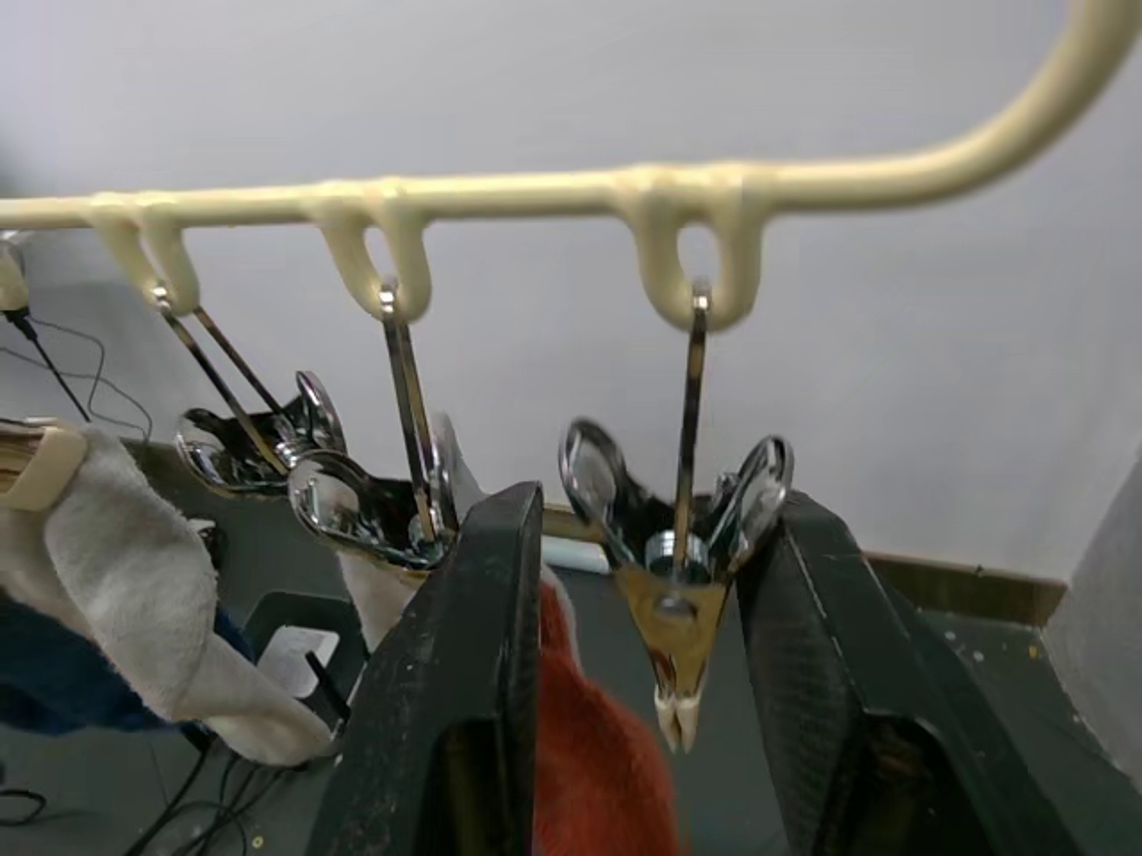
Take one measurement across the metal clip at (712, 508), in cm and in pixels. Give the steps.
Real size ≈ 2.5 cm
Edges: (605, 551), (791, 477)
Apparent size = √((791 - 605)² + (551 - 477)²) = 200 px
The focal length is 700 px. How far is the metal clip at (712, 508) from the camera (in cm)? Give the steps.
Distance from the camera = focal length · real size / apparent size = 700 · 2.5 / 200 = 8.8 cm
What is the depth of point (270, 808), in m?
0.868
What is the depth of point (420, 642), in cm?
6.8
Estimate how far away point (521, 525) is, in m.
0.082
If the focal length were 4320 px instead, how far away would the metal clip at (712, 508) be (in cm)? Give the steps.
Distance from the camera = focal length · real size / apparent size = 4320 · 2.5 / 200 = 54.0 cm
